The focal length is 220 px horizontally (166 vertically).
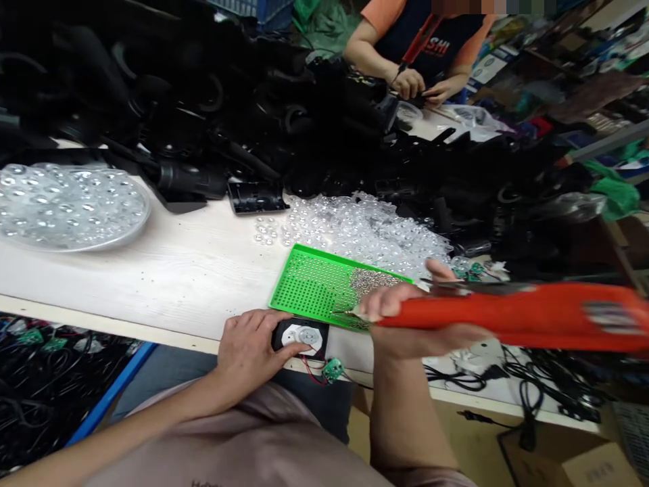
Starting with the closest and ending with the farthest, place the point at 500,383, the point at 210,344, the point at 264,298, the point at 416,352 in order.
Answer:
the point at 416,352
the point at 210,344
the point at 264,298
the point at 500,383

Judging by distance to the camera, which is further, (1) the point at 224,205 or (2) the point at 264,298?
(1) the point at 224,205

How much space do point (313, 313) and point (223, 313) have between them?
144 millimetres

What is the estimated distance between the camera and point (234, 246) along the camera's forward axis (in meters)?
0.363

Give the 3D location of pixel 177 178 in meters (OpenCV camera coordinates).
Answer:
(-0.230, -0.136, 0.304)

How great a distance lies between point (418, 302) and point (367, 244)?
0.231 m

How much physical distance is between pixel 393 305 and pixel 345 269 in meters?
0.213

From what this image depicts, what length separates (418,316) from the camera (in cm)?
20.1

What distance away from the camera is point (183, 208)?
333 millimetres

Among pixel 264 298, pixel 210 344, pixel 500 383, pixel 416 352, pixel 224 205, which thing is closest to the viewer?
pixel 416 352

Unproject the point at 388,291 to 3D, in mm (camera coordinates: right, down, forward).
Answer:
(61, 64, 229)

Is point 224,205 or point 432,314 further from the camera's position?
point 224,205

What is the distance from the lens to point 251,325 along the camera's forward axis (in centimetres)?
27.7

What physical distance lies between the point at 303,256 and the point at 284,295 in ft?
0.320

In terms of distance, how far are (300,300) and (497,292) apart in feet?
0.851

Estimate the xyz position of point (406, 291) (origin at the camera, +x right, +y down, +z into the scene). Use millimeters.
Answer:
(76, 61, 220)

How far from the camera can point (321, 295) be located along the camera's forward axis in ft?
1.238

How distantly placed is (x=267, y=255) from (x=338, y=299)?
161mm

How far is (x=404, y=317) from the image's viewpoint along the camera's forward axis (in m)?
0.209

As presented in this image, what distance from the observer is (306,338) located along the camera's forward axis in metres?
0.288

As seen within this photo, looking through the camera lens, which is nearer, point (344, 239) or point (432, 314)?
point (432, 314)

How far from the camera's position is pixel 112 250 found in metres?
0.277

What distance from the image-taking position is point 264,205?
0.429m
